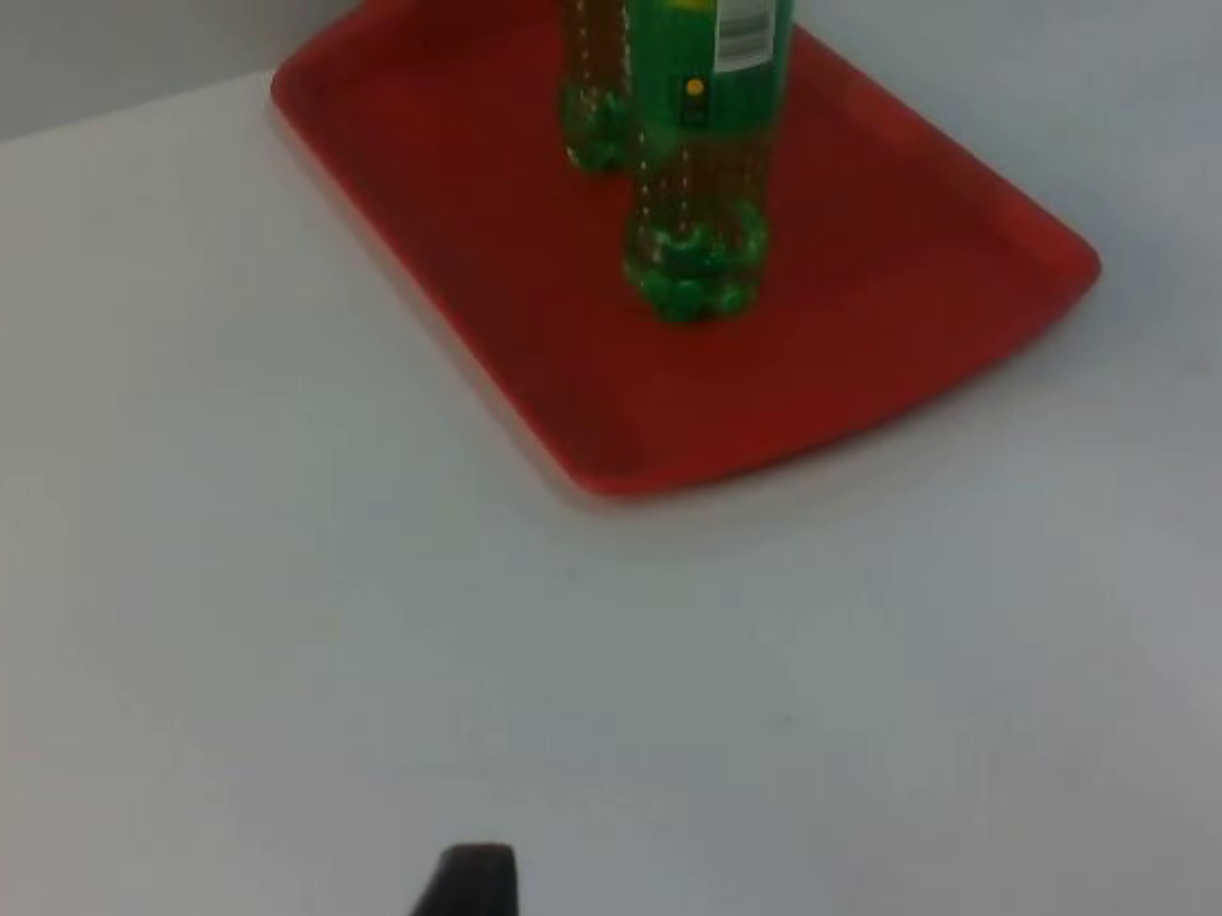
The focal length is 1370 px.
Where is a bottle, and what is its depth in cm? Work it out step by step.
Position in the image: (707, 56)
Edge pixels: (634, 159), (768, 161)
Size in the image = sqrt((768 - 634)^2 + (161 - 159)^2) = 134 px
Real size ≈ 5.2 cm
Depth = focal length * real size / size in the image = 1370 * 5.2 / 134 = 53.2 cm
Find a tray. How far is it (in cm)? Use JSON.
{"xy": [914, 269], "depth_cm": 60.2}
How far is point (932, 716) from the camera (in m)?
0.46
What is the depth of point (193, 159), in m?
0.68
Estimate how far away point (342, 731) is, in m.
0.47
